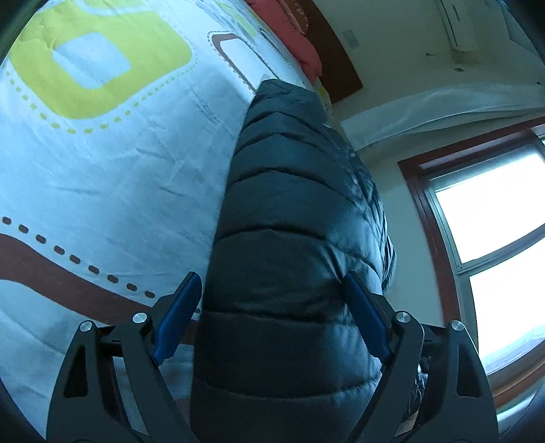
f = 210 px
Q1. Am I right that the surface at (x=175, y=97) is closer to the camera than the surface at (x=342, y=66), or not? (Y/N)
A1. Y

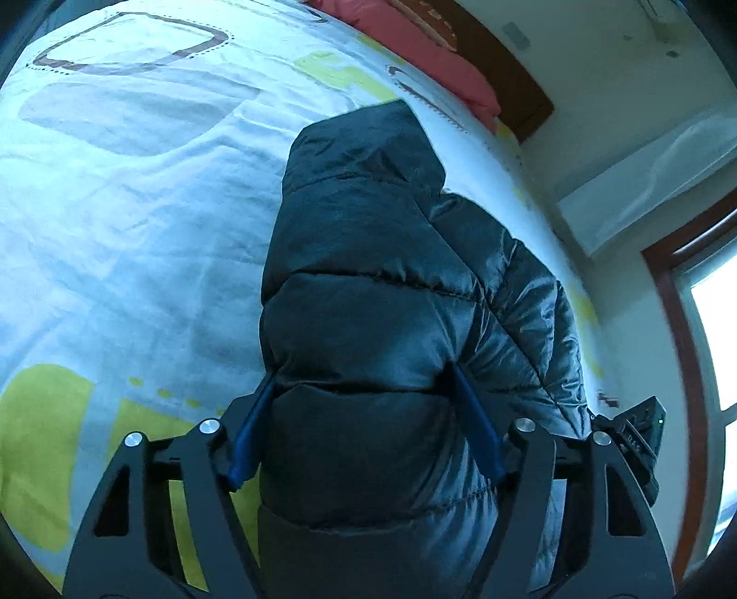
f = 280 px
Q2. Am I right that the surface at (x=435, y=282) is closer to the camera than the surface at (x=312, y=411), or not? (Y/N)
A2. N

